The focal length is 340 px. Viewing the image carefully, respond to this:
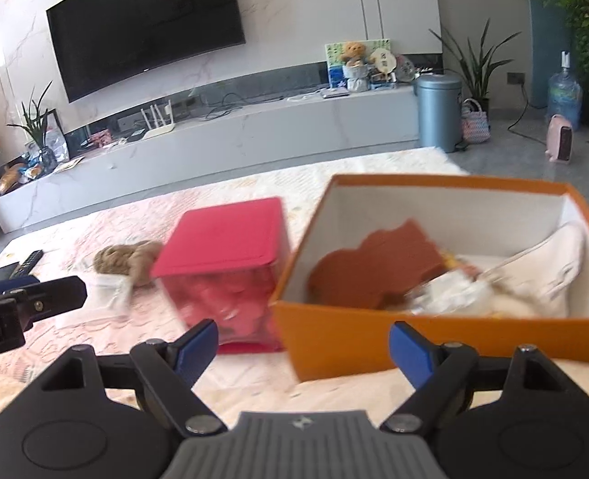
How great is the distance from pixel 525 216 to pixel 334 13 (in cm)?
180.1

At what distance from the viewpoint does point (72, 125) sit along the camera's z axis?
1.887m

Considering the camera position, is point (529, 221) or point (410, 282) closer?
point (410, 282)

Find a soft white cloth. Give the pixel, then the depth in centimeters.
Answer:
(551, 266), 28.3 centimeters

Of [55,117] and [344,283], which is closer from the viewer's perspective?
[344,283]

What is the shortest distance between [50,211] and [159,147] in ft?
3.326

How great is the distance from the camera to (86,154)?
191.4 cm

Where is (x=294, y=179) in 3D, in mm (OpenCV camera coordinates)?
(0, -119, 675)

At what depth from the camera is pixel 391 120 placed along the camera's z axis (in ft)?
5.751

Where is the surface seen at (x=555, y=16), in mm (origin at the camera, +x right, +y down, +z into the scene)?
(1810, -1585, 1456)

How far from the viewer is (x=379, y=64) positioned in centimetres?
172.4

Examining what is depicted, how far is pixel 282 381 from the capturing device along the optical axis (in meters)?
0.302

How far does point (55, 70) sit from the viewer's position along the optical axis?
1632mm

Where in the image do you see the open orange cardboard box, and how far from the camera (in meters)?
(456, 334), 0.195 meters

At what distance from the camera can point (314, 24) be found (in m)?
1.662

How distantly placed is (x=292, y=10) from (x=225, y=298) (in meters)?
1.867

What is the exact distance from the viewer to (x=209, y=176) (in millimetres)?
1890

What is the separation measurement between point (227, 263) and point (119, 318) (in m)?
0.249
